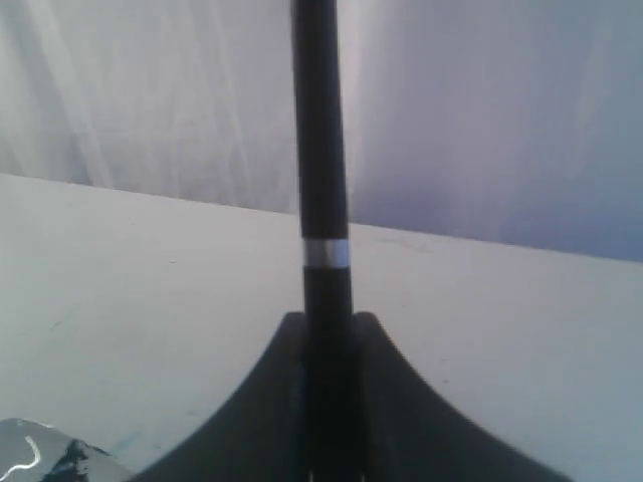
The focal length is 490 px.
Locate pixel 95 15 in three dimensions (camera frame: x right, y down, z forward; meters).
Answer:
(-0.342, -0.310, 0.760)

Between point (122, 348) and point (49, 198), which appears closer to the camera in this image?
point (122, 348)

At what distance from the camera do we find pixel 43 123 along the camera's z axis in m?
0.937

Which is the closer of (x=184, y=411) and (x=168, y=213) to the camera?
(x=184, y=411)

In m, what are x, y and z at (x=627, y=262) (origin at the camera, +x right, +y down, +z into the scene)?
(0.321, 0.045, 0.523)

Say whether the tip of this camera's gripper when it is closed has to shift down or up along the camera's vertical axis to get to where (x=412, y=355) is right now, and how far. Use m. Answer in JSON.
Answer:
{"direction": "down", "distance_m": 0.088}

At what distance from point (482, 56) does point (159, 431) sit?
0.481 meters

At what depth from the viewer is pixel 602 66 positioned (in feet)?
1.640

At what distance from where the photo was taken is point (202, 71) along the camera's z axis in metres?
0.724

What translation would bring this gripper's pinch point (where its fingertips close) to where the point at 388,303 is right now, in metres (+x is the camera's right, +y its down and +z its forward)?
(0.068, 0.053, 0.387)

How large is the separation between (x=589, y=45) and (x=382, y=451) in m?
0.535

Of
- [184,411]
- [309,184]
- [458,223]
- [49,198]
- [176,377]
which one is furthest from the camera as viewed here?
[49,198]

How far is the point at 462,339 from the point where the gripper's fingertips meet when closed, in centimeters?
36.4

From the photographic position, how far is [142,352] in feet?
1.572

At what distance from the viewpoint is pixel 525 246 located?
62.7 centimetres

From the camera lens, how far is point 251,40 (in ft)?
2.178

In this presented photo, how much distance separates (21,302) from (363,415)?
1.954ft

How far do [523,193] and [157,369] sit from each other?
450 millimetres

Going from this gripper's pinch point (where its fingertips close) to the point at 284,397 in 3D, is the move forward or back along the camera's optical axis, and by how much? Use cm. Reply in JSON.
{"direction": "back", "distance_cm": 3.6}

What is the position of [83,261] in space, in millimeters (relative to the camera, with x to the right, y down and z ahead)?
(-299, 53, 629)

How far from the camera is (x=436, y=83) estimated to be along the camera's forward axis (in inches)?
22.58

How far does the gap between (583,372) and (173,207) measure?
558mm

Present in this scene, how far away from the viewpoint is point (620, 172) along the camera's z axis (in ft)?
1.782

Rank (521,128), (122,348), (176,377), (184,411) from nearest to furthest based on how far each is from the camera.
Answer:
(184,411)
(176,377)
(122,348)
(521,128)

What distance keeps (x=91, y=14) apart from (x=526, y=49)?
24.72 inches

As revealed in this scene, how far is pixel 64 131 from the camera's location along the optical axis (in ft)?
3.025
